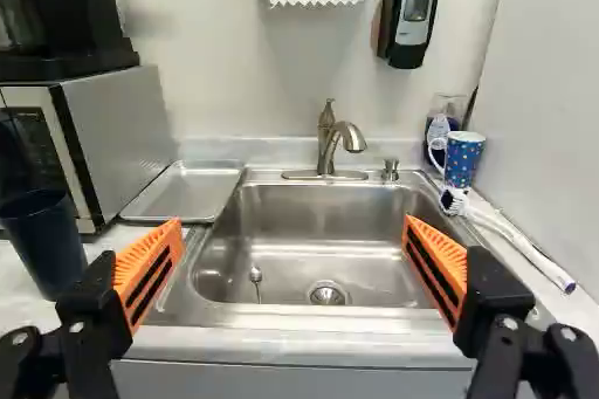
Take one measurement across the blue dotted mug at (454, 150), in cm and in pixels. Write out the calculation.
True size ≈ 13.9 cm
Edge pixels: (444, 180), (461, 131)
Size in pixels = √((461 - 444)² + (180 - 131)²) = 52 px
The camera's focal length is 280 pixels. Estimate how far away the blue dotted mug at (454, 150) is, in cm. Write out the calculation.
Depth = focal length × true size / size in pixels = 280 × 13.9 / 52 = 74.8 cm
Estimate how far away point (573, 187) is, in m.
0.485
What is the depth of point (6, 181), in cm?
52.3
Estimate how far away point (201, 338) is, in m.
0.401
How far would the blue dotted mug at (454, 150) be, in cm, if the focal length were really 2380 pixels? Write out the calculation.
Depth = focal length × true size / size in pixels = 2380 × 13.9 / 52 = 636.2 cm
